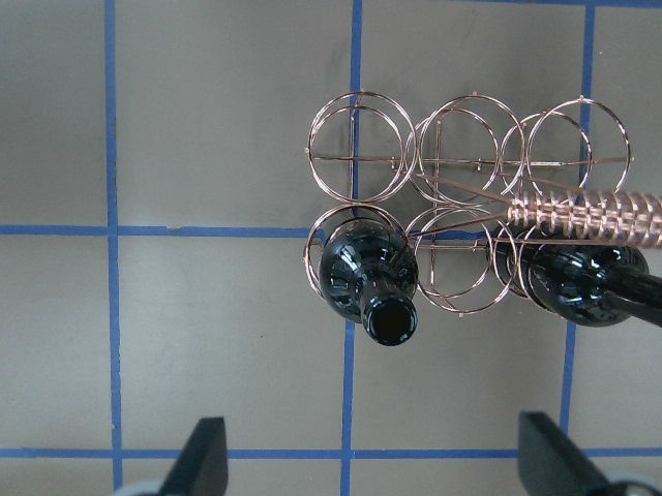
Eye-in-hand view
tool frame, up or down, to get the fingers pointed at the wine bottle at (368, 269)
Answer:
up
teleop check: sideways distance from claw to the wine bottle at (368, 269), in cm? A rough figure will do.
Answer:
1 right
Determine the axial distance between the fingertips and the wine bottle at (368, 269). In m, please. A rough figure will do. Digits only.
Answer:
0.16
